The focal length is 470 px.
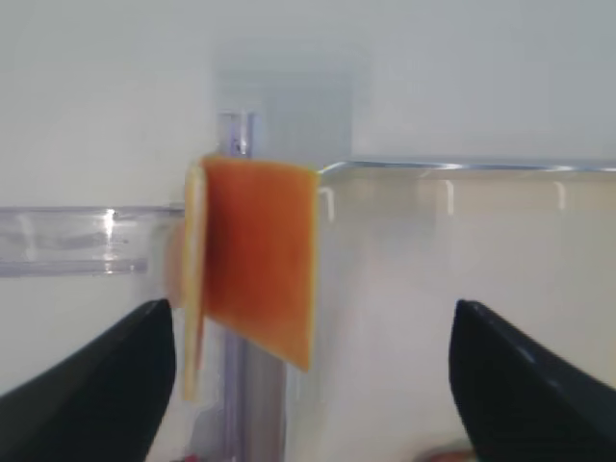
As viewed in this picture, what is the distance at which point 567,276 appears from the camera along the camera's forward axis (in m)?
0.302

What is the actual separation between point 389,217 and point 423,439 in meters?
0.148

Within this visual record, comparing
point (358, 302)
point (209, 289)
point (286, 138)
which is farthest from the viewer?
point (358, 302)

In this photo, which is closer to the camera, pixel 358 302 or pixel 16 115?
pixel 16 115

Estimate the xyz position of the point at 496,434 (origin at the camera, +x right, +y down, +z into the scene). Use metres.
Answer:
(0.037, 0.045, 0.095)

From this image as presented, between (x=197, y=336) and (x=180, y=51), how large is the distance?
0.145 meters

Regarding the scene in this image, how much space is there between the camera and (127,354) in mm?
92

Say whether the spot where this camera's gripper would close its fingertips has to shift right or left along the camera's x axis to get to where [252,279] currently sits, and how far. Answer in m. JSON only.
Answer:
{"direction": "left", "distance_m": 0.025}

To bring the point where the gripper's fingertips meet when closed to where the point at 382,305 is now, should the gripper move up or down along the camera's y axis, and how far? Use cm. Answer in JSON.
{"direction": "down", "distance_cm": 3.0}

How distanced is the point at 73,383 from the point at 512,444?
7.9 centimetres

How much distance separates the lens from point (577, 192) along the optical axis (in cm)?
29.4

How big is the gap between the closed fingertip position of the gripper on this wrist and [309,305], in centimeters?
6.1

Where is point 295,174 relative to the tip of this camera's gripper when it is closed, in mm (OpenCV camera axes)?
(-6, -41, 56)

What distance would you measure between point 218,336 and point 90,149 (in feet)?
0.395

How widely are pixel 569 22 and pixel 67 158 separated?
28.4 cm

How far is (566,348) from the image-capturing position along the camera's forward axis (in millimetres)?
311

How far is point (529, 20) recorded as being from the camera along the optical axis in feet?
0.883

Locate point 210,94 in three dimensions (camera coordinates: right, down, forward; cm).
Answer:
(-5.1, -5.9, 24.4)

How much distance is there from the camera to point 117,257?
9.78 inches

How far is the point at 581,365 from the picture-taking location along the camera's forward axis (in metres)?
0.315

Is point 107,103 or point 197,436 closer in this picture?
point 107,103

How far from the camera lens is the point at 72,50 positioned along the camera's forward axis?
0.230 metres

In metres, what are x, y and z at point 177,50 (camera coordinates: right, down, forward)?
(-0.066, -0.080, 0.238)

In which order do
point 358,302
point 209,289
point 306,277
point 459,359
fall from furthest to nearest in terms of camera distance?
point 358,302
point 209,289
point 306,277
point 459,359

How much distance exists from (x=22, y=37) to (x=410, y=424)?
30.5 centimetres

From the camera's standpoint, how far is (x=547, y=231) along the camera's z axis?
294mm

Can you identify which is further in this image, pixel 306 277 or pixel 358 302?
pixel 358 302
